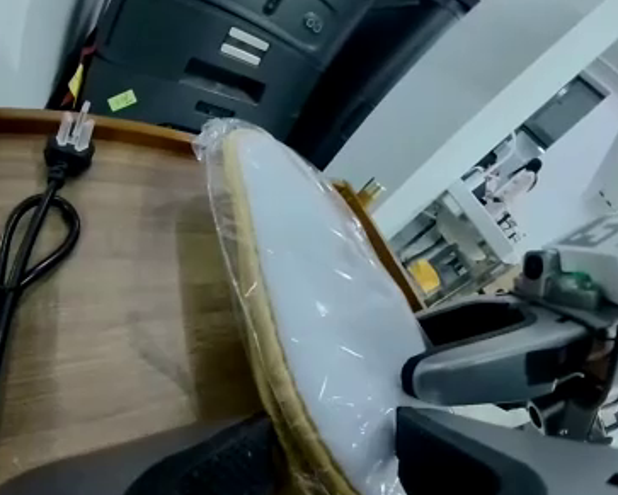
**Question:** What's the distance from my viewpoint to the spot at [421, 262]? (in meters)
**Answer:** 1.545 meters

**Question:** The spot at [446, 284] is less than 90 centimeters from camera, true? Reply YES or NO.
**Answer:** NO

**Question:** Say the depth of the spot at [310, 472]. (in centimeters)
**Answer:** 7.5 centimeters

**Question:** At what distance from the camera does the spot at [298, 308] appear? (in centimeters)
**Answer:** 10.7 centimeters

